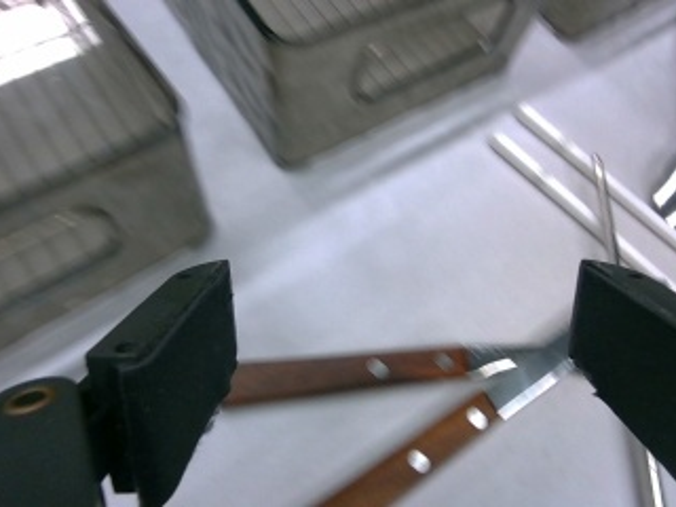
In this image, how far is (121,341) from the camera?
70 mm

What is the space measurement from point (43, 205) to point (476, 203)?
0.174m

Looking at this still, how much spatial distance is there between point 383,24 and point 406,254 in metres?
0.095

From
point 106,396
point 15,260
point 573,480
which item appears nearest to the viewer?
point 106,396

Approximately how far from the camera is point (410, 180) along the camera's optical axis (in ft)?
0.730

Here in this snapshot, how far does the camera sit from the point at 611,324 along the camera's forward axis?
0.271 feet

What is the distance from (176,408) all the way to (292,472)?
0.110 meters

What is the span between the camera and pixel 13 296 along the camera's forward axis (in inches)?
6.06

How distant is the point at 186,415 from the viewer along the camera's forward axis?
0.254 feet

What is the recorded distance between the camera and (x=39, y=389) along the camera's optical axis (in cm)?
6.6

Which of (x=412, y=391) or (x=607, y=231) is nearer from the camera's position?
(x=412, y=391)

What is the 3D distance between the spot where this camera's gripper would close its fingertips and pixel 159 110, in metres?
0.088

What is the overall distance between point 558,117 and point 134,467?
0.258 metres

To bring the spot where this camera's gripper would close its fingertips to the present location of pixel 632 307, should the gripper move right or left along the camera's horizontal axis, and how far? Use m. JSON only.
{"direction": "right", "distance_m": 0.035}

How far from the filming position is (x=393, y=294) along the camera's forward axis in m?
0.199

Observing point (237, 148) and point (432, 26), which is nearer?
point (432, 26)

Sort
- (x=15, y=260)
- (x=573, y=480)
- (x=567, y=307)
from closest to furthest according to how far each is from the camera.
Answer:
1. (x=15, y=260)
2. (x=573, y=480)
3. (x=567, y=307)

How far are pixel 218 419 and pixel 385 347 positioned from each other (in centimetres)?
7.0

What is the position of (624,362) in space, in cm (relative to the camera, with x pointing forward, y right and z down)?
(8.0, 5.2, 2.0)

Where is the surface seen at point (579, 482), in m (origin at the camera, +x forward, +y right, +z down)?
(0.173, 0.095, 0.090)

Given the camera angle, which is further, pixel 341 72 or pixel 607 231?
pixel 607 231

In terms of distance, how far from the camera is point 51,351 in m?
0.179

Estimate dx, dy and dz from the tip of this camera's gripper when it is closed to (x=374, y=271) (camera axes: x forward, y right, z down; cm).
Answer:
(9.0, 0.0, 0.0)

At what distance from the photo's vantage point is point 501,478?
0.564ft

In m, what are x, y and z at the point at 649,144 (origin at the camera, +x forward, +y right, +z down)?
(0.245, 0.175, -0.061)

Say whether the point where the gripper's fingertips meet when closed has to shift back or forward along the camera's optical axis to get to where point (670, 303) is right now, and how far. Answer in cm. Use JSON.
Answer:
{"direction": "back", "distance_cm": 3.9}

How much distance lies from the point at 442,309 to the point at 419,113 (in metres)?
0.107
